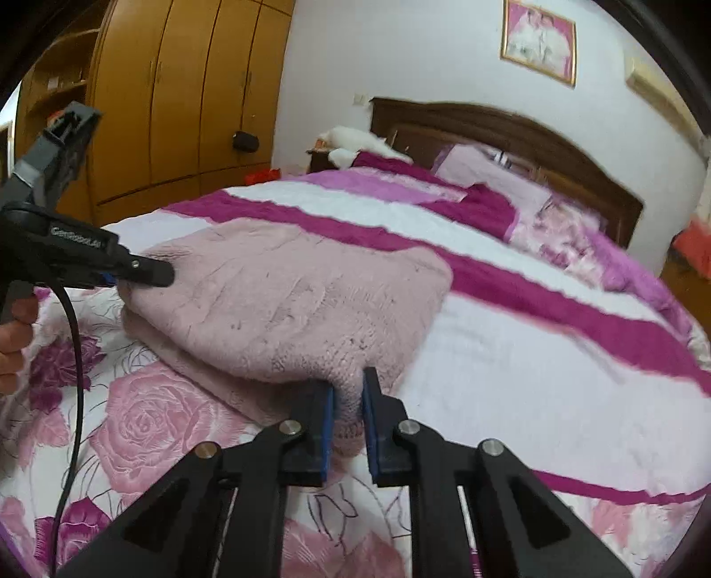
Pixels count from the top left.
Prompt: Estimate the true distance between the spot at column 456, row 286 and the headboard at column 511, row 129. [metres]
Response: 1.70 m.

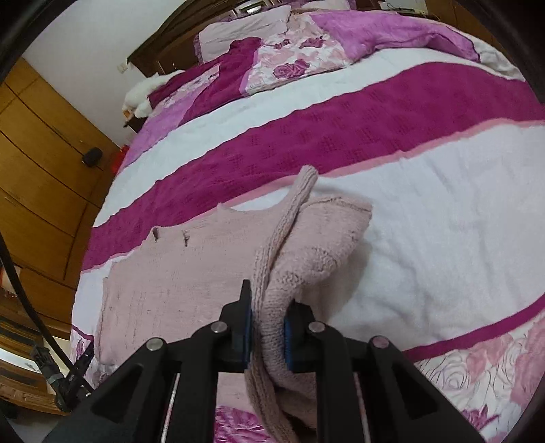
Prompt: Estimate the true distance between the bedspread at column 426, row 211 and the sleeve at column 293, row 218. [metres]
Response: 0.14 m.

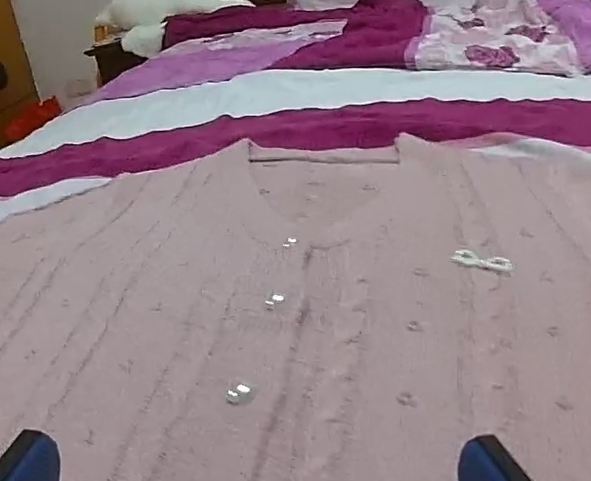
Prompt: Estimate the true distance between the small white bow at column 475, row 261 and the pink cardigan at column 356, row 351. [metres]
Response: 0.10 m.

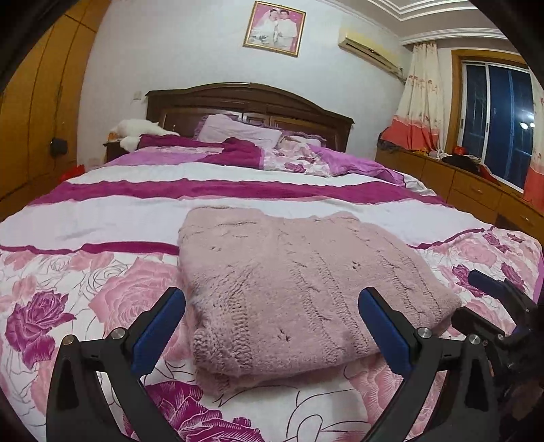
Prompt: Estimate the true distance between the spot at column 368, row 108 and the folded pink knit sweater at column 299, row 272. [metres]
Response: 2.58 m.

